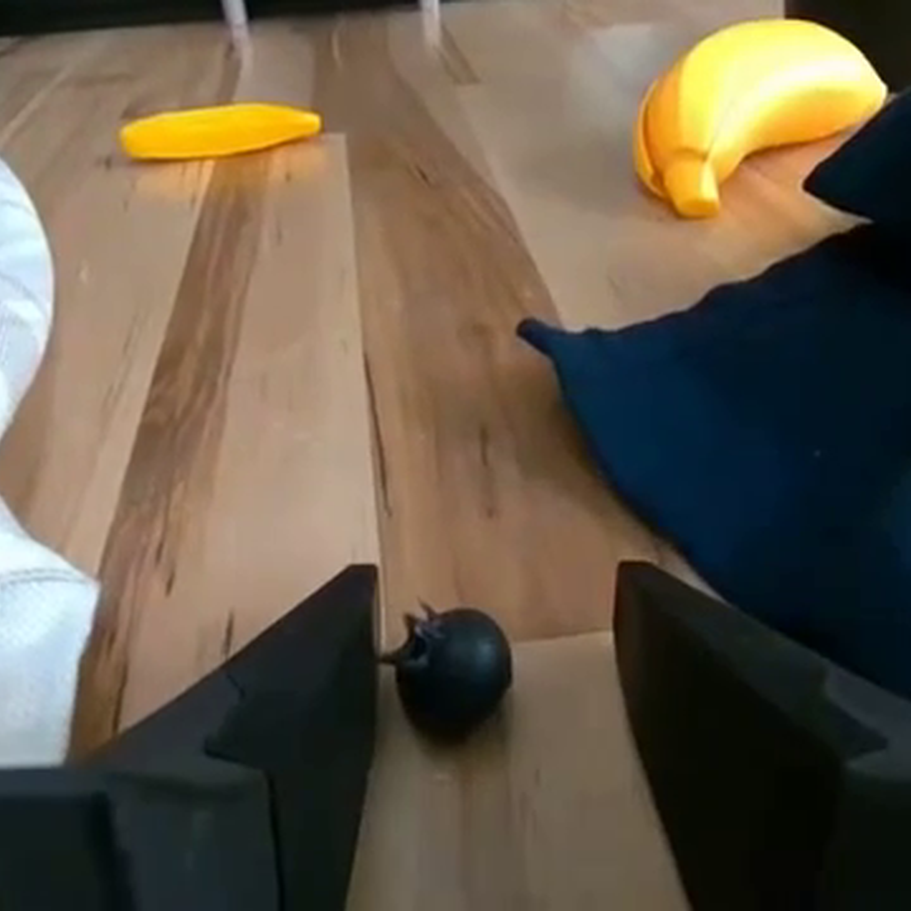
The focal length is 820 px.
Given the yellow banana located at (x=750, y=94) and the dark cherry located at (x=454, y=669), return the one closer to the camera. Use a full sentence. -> Depth-wise, of the yellow banana located at (x=750, y=94) and the dark cherry located at (x=454, y=669), the nearer is the dark cherry.
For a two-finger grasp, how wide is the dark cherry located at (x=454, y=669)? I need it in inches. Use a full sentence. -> Side to side, the width of the dark cherry located at (x=454, y=669) is about 0.6 in.
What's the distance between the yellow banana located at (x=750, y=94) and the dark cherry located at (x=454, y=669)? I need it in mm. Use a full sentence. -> In the real scene, the yellow banana located at (x=750, y=94) and the dark cherry located at (x=454, y=669) are separated by 196 mm, point to point.
